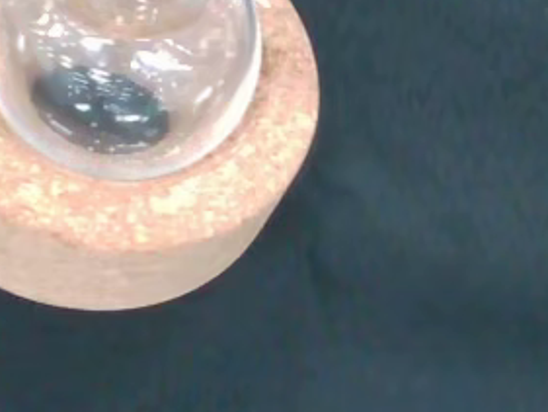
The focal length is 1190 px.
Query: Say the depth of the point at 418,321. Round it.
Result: Roughly 25 centimetres from the viewpoint.
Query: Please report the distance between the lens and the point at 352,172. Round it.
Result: Maybe 26 centimetres.
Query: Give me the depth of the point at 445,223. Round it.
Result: Roughly 26 centimetres from the viewpoint.
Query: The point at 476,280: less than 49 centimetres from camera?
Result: Yes.
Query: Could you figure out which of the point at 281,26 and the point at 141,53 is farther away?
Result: The more distant is the point at 281,26.
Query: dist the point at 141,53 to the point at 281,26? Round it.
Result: 4 centimetres or so.
